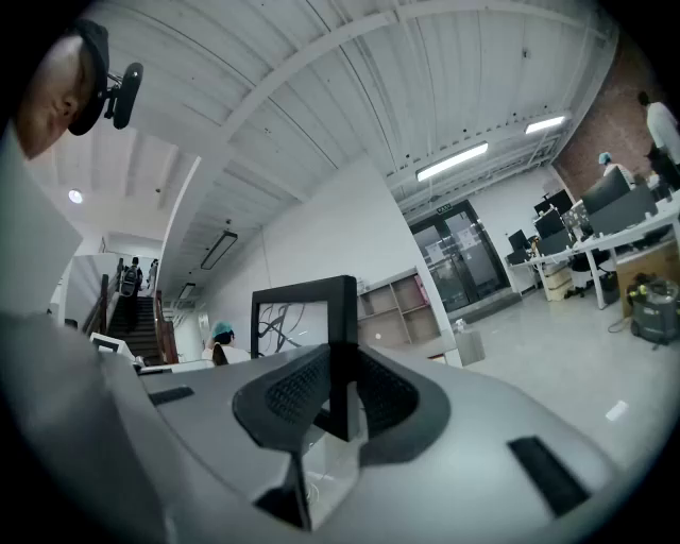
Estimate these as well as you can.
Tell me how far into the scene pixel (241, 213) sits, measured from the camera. Pixel (241, 213) is at a depth of 212 centimeters.
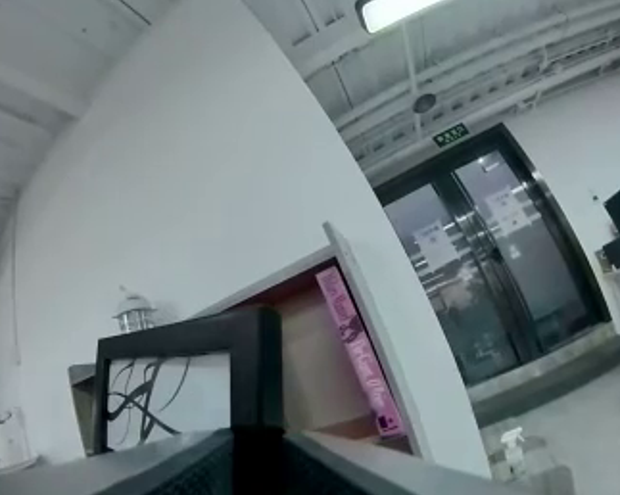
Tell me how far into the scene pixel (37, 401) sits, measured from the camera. Pixel (37, 401) is at a depth of 92 centimeters.
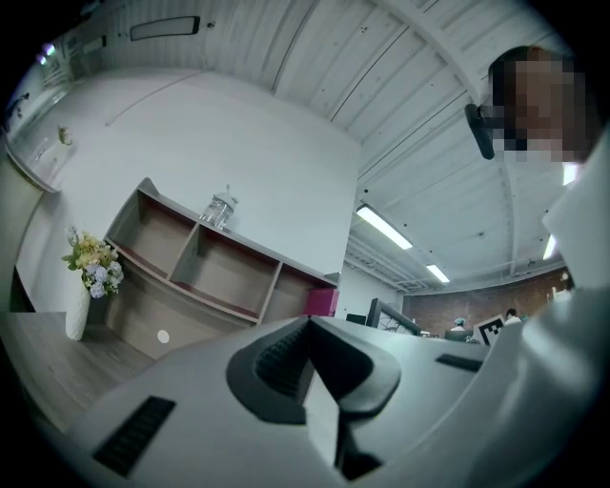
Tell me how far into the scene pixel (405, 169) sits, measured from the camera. Pixel (405, 169) is at a depth of 147 centimeters.
